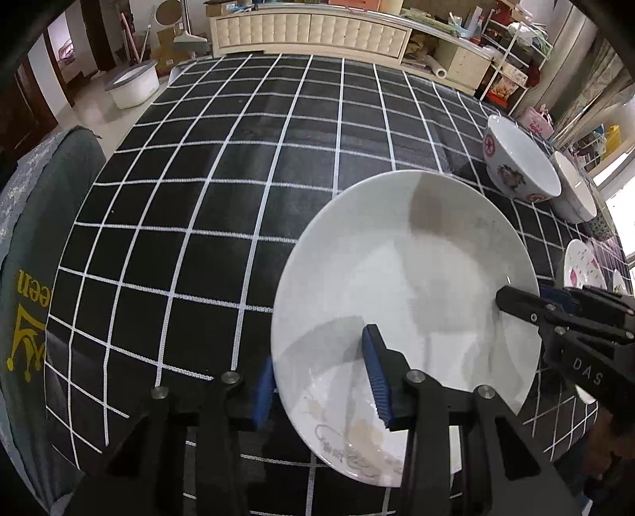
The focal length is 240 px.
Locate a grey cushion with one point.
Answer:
(36, 238)

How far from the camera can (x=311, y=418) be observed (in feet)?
0.302

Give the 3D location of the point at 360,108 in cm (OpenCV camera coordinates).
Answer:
(4.4, -17.6, 22.8)

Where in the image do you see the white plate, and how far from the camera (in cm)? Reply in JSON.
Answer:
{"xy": [405, 278], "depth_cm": 13.7}

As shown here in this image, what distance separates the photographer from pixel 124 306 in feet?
0.423

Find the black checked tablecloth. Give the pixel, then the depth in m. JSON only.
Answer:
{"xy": [238, 179], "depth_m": 0.175}

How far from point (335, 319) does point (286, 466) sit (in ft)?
0.317

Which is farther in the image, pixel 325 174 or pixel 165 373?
pixel 325 174

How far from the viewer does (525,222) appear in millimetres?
200

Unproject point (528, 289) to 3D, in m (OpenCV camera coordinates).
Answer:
(0.146, 0.016, 0.125)

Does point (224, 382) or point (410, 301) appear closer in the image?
point (224, 382)

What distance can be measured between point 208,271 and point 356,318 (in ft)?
0.320

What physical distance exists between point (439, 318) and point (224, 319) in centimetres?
13.2

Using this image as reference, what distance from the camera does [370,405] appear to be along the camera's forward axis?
110 mm

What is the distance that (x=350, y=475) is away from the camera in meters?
0.078

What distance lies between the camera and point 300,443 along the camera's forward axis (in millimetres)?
113

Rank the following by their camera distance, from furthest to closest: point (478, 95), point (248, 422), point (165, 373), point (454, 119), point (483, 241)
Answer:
1. point (478, 95)
2. point (454, 119)
3. point (483, 241)
4. point (165, 373)
5. point (248, 422)

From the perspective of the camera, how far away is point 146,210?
15.7 centimetres

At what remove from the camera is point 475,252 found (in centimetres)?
14.4

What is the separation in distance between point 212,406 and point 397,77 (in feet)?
1.417
